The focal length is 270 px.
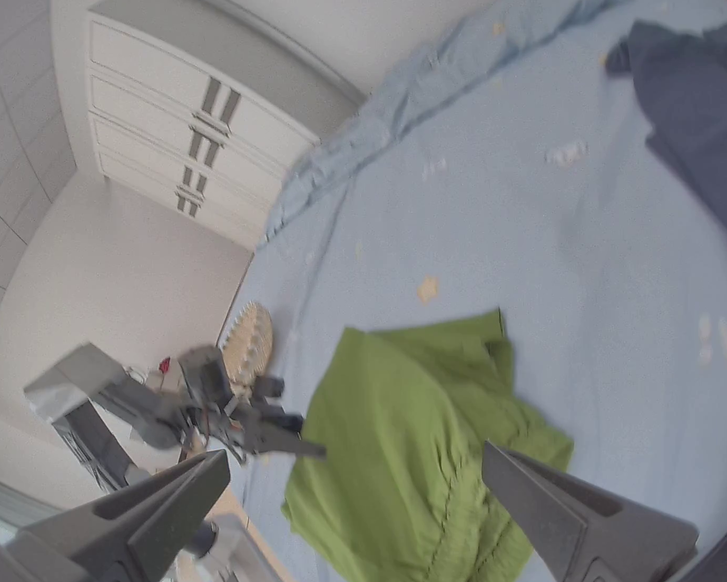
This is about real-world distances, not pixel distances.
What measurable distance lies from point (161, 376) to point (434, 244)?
3.512 metres

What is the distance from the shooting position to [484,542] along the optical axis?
145 mm

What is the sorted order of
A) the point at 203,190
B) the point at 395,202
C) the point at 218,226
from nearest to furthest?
the point at 395,202, the point at 203,190, the point at 218,226

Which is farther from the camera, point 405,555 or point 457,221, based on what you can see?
point 457,221

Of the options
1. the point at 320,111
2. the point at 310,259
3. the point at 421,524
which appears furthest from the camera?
the point at 320,111

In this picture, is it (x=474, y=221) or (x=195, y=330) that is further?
(x=195, y=330)

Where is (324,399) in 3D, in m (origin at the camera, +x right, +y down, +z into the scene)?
(-0.047, 0.133, 0.316)

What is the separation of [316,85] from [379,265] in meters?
1.543

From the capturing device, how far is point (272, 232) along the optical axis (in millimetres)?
1264

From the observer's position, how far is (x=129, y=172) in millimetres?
1742

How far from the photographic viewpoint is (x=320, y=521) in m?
0.212

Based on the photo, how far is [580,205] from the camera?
228mm

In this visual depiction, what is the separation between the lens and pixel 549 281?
22.7cm

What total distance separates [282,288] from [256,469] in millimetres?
501

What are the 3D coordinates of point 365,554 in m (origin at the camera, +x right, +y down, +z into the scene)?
(0.005, 0.223, 0.171)

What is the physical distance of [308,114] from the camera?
132.2cm

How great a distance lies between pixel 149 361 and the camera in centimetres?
267.0

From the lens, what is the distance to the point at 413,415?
0.222 metres

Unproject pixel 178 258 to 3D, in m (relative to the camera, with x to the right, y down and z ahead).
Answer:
(-2.357, -0.461, 3.065)

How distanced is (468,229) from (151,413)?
1.529 feet

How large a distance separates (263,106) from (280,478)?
153.5cm

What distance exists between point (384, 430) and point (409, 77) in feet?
2.602

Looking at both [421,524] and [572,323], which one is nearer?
[421,524]
